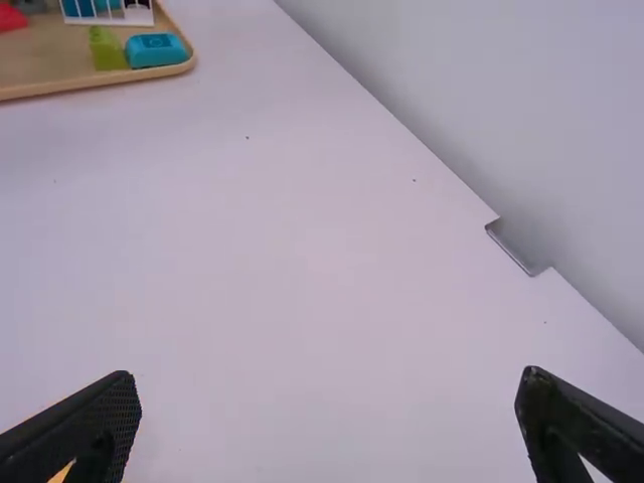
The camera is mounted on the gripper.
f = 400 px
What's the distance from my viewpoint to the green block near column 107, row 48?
40.3 centimetres.
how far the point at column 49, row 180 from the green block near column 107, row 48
17.0 centimetres.
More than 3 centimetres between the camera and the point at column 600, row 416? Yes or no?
Yes.
